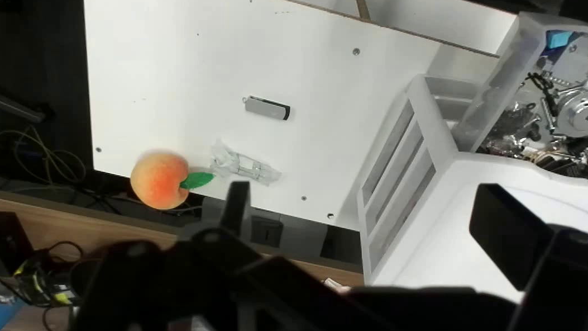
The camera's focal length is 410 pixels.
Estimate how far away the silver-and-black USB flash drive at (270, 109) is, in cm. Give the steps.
True span ≈ 6.0 cm
Edge pixels: (242, 101), (289, 114)
Span in the image = √((289 − 242)² + (114 − 101)²) = 49 px
Depth = focal length × true span / span in the image = 410 × 6.0 / 49 = 50.2 cm
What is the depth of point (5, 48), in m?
1.324
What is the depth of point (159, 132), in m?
0.546
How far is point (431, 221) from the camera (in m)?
0.381
